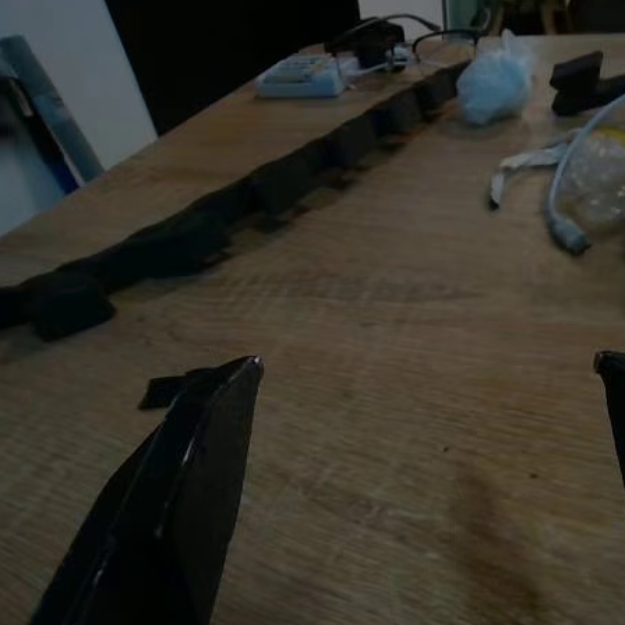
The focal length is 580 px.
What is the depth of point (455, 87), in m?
0.43
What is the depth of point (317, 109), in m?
0.48
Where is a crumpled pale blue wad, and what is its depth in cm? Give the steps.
Pixel: (500, 78)
Edges: (469, 64), (527, 102)
Size in the image = sqrt((527 - 469)**2 + (102 - 64)**2) = 69 px
True size ~ 4.9 cm
Distance = focal length * true size / size in the image = 580 * 4.9 / 69 = 41.2 cm
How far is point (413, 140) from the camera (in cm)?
38.5
